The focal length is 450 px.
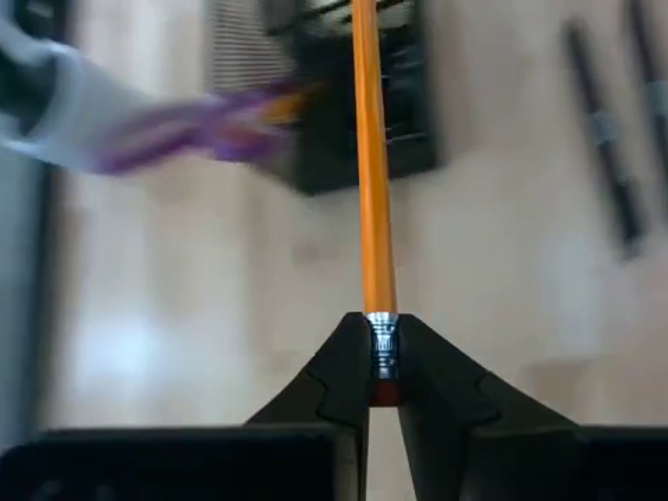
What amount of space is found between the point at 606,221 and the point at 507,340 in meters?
0.082

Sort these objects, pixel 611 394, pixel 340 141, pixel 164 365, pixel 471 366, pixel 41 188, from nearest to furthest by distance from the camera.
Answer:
1. pixel 471 366
2. pixel 611 394
3. pixel 340 141
4. pixel 164 365
5. pixel 41 188

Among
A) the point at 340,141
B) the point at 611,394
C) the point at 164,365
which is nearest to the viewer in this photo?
the point at 611,394

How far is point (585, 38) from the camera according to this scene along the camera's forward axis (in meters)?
0.261

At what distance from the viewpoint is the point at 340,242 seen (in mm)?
306

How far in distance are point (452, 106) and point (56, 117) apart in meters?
0.299

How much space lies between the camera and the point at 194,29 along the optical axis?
16.27 inches

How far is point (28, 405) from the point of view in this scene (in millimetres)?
405

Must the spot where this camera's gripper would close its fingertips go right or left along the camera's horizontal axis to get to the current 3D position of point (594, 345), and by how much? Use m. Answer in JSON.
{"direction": "right", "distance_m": 0.123}

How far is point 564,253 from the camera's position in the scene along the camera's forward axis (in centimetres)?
24.4

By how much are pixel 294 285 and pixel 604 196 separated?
0.197 metres

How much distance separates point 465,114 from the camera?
11.19 inches

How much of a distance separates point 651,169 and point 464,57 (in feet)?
0.430

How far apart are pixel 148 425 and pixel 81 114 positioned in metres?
0.251

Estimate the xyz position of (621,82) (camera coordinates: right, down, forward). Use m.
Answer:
(0.160, -0.094, 0.248)

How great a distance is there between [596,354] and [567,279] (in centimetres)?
4.1

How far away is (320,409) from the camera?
0.062m

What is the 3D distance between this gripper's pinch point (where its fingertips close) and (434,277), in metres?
0.171

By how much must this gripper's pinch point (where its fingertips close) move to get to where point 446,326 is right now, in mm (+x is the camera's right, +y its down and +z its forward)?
(54, 25, 155)

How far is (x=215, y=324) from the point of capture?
0.339 m

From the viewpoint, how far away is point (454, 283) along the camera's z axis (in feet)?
0.877

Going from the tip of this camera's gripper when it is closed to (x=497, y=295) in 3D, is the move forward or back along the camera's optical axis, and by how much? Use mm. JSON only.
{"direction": "forward", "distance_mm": 146}

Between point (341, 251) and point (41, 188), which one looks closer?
point (341, 251)

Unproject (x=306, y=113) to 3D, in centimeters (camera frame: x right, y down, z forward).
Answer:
(-1.7, -8.6, 28.4)

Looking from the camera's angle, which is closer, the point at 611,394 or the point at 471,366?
the point at 471,366

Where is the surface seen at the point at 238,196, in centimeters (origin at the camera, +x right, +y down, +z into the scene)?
(-7.4, -4.2, 35.3)
